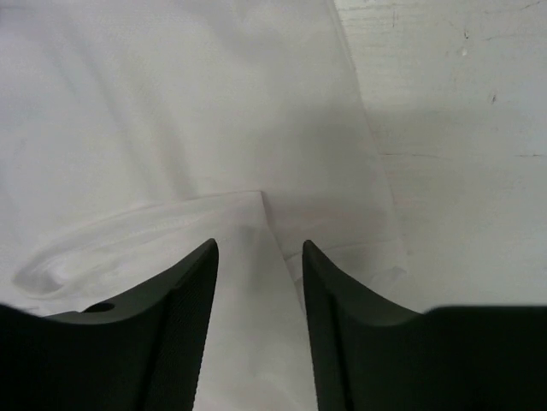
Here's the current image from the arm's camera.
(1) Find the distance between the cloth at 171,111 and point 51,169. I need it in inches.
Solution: ~3.2 inches
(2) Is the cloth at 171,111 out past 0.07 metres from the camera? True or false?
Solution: true
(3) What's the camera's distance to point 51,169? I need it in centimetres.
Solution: ~18.5 centimetres
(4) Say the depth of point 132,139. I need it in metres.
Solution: ~0.171 metres
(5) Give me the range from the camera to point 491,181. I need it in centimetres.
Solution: ~15.2 centimetres
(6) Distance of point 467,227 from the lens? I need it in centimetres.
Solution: ~16.3 centimetres
